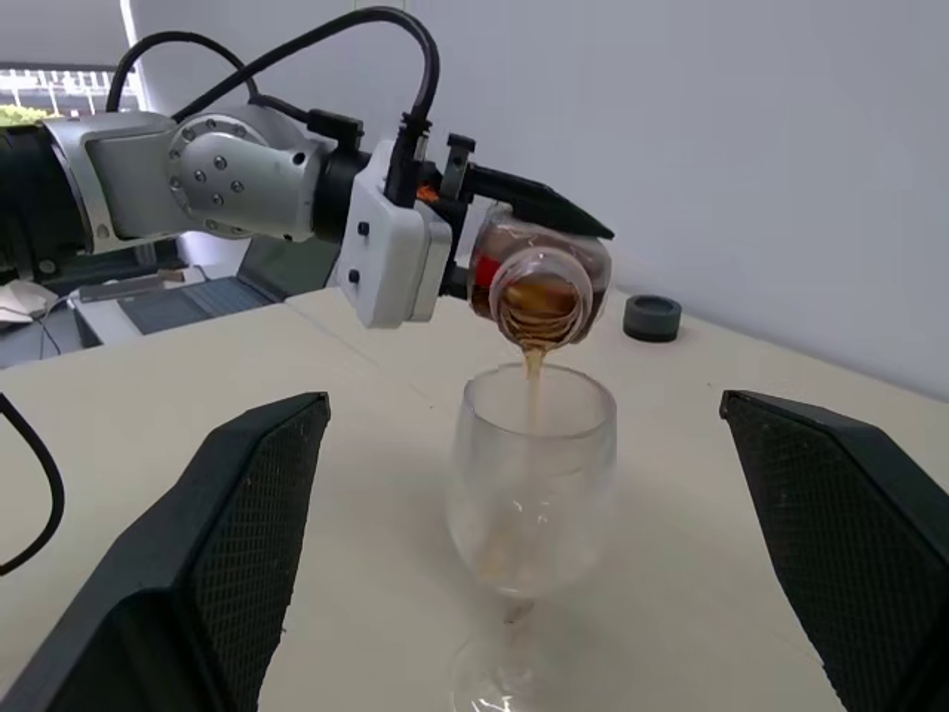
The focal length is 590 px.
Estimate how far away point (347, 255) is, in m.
0.235
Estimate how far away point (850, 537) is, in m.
0.070
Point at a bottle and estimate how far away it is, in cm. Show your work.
Location: (539, 281)
Endpoints: (471, 262), (599, 309)
Apparent size = √((599 − 471)² + (309 − 262)²) = 136 px
Physical size ≈ 5.5 cm
Distance from the camera = focal length × physical size ÷ apparent size = 590 × 5.5 ÷ 136 = 23.9 cm
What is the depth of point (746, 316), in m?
0.675
